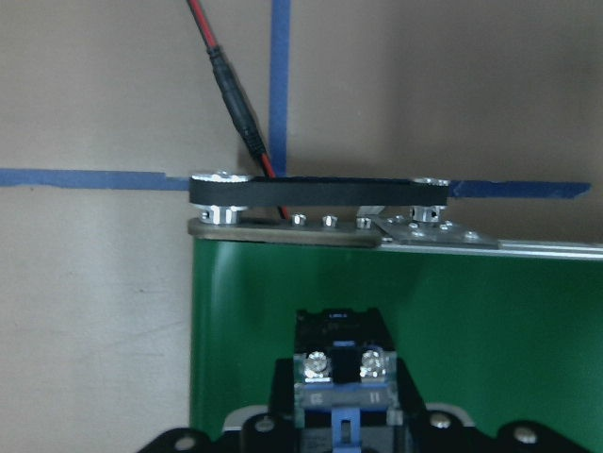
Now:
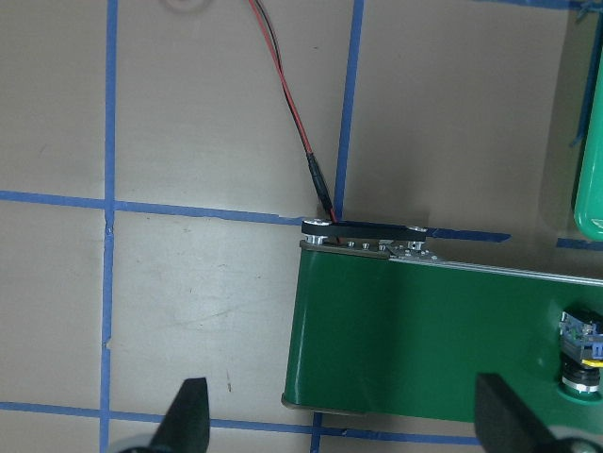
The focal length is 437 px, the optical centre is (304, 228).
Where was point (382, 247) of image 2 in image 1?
[363, 222]
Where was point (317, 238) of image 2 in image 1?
[224, 211]
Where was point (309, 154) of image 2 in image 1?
[213, 49]
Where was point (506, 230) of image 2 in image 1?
[582, 177]
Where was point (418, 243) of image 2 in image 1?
[434, 210]
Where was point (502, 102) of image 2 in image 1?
out of view
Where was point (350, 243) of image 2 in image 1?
[298, 219]
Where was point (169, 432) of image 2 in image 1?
on the gripper
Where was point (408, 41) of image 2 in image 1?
out of view
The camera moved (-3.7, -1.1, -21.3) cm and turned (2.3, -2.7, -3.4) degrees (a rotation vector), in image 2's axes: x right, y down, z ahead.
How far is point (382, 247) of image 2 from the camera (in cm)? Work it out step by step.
In image 1: (363, 222)
Lens distortion: small
With the camera's turn undone = (363, 222) rotated by (-2.3, 2.7, 3.4) degrees = (384, 244)
Disparity in y = 244 - 247 = -3 px, too small to triangulate
Depth by eye ~ 40.1 cm
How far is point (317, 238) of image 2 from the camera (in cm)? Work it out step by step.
In image 1: (224, 211)
Lens distortion: small
With the camera's turn undone = (224, 211) rotated by (-2.3, 2.7, 3.4) degrees = (246, 225)
Disparity in x = 246 - 317 = -71 px
Pixels from centre = 246 - 304 = -58 px
Depth = (focal length * move right - pixels from centre * move ahead) / disparity = (437 * (-3.7) - (-58) * (-21.3)) / (-71) = (-1616.9 - 1235.4) / (-71) = -2852.3 / (-71) = 40.2 cm
